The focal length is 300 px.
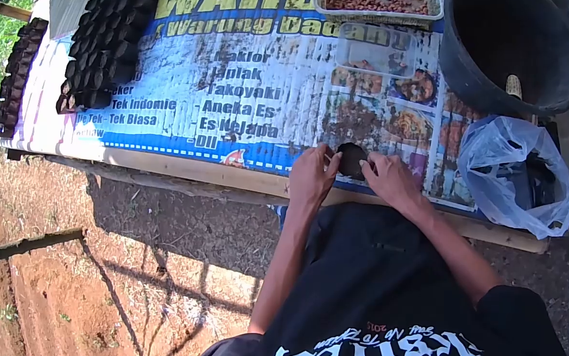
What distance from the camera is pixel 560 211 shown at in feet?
1.256

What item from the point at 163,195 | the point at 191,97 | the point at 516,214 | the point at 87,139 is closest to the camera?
the point at 516,214

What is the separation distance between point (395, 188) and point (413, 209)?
0.049 metres

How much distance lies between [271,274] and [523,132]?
0.498 metres

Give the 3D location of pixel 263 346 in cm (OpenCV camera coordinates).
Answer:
(-2.7, 19.0, 29.9)

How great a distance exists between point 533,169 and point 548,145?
0.099m

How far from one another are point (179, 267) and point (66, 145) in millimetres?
952

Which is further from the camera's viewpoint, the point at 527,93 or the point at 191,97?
the point at 191,97

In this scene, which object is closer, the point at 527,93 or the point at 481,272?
the point at 481,272

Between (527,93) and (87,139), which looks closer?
(527,93)

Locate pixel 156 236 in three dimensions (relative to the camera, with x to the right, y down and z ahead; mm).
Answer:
(-738, 312, 1567)

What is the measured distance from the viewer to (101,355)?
1.634 m

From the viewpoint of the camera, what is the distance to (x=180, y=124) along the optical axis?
726mm

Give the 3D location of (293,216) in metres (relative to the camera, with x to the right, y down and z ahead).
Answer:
(0.015, 0.065, 0.497)

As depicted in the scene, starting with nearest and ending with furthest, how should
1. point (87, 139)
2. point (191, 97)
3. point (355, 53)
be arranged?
point (355, 53) < point (191, 97) < point (87, 139)

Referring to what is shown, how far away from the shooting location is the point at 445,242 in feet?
1.326

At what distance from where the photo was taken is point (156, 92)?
0.743 metres

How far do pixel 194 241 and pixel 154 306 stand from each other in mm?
577

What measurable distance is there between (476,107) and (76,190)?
2.212 meters

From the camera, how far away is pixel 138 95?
75.9 cm

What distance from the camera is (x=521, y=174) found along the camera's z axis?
1.522ft

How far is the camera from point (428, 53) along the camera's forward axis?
589 millimetres

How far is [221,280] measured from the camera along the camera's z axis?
1.479m
